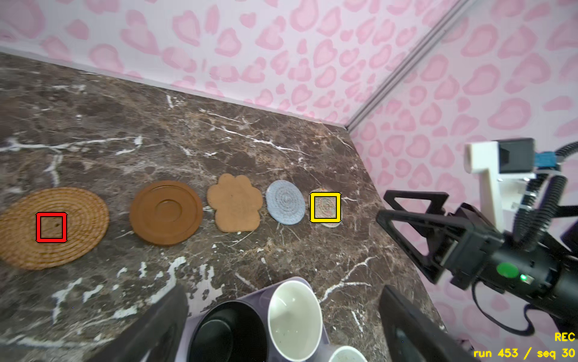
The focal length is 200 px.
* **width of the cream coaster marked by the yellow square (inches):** 4.3
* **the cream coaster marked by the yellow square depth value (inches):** 20.7
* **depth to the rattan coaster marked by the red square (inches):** 10.5
